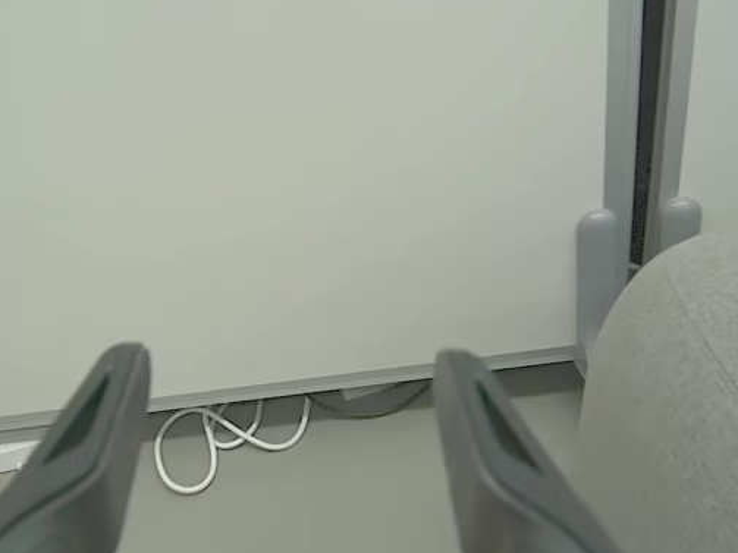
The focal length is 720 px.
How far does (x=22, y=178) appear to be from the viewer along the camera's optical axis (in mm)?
704

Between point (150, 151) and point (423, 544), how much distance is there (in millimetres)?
475

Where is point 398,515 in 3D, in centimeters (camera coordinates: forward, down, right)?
(73.9, 25.2, 3.0)

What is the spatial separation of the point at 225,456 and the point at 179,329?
0.569 feet

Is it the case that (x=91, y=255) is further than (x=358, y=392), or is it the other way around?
(x=358, y=392)

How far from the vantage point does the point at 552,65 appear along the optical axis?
2.241 feet

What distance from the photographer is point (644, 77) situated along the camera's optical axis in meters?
0.70

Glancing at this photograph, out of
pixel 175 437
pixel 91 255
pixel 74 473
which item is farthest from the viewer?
pixel 175 437

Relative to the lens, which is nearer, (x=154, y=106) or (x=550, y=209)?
(x=154, y=106)

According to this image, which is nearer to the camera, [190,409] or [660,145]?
[660,145]

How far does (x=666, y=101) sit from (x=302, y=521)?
1.804ft

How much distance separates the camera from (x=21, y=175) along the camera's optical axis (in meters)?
0.70

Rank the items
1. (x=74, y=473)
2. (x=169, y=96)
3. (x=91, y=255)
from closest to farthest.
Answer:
1. (x=74, y=473)
2. (x=169, y=96)
3. (x=91, y=255)

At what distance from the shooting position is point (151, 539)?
2.435 ft

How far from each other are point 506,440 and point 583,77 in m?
0.66

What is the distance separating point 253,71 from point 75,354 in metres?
0.39

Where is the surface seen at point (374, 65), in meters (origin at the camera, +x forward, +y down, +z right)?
(0.674, -0.193, 0.003)

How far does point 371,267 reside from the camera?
771 millimetres

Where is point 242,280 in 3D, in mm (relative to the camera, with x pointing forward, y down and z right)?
(771, 5, -139)

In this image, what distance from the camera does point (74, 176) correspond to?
2.314ft

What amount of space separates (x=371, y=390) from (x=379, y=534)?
0.23 metres

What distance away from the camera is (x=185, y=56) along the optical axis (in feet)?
2.17

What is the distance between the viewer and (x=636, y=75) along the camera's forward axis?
69.3 cm
